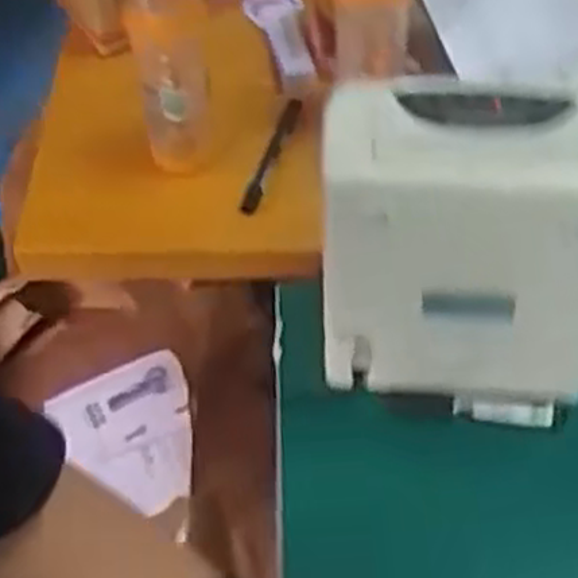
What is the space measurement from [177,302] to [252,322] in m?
0.135

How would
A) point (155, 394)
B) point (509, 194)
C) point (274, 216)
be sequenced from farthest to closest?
1. point (155, 394)
2. point (274, 216)
3. point (509, 194)

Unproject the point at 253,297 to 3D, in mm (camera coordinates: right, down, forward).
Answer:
(-49, 11, 1431)

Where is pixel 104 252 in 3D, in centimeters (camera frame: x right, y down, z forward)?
(-16.0, -3.1, 88.4)

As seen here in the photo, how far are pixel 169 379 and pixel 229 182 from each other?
1.629 feet

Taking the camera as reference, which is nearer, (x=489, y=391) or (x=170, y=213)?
(x=489, y=391)

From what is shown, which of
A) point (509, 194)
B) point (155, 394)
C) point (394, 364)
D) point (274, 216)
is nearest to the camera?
point (509, 194)

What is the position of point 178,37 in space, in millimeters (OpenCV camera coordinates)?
(-85, -195, 786)

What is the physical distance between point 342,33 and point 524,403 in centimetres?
39.3

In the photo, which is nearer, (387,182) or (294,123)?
(387,182)

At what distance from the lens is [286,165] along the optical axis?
0.888 meters

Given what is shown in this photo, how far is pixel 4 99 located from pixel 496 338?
1350 millimetres

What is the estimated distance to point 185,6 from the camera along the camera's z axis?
774 mm

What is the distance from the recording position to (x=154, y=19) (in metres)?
0.790

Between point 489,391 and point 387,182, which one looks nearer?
point 387,182

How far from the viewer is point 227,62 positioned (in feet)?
3.403

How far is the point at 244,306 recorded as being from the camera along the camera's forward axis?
1.439 meters

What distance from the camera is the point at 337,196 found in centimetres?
60.4

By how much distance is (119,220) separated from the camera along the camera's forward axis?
0.904m

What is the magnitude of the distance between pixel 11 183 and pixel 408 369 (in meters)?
1.109

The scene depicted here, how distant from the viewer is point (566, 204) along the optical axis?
0.590m

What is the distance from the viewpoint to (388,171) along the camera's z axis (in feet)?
1.970

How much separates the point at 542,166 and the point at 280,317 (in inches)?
12.39
